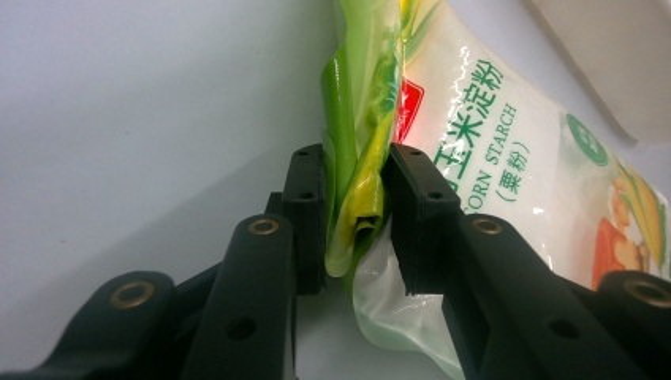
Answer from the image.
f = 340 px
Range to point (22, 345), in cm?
8.0 centimeters
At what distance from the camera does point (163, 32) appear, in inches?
4.6 inches
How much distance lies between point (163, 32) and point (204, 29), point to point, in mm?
14 millimeters
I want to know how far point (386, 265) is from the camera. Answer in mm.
92 millimeters
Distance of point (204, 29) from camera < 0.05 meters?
no
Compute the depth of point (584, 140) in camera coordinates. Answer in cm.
13.6 centimeters
